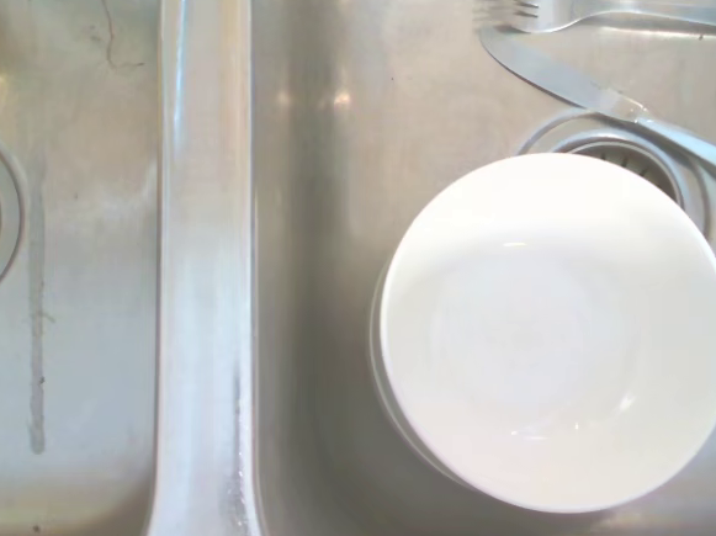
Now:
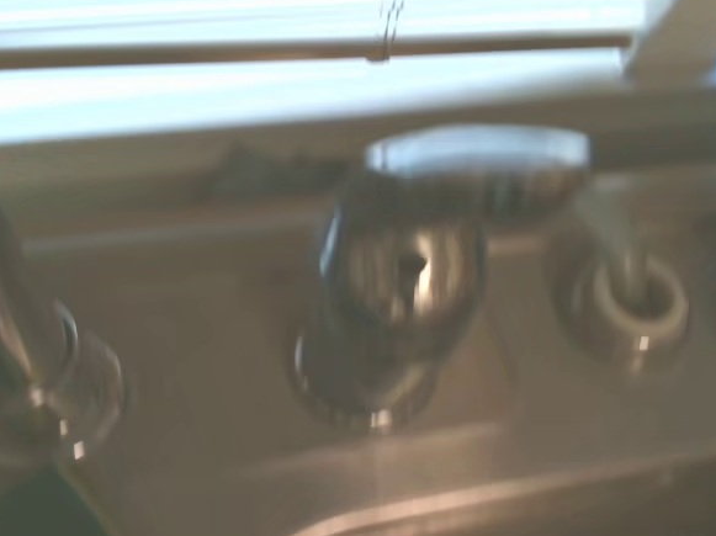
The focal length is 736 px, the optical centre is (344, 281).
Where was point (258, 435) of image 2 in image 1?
out of view
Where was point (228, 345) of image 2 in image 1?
out of view
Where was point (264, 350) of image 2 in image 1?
out of view
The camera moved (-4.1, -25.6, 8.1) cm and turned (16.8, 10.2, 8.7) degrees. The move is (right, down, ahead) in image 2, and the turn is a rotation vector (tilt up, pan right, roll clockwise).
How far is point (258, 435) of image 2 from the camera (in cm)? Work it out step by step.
In image 1: out of view, so can't triangulate
Depth: about 40.0 cm
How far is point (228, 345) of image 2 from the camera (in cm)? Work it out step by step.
In image 1: out of view, so can't triangulate
Depth: about 41.7 cm
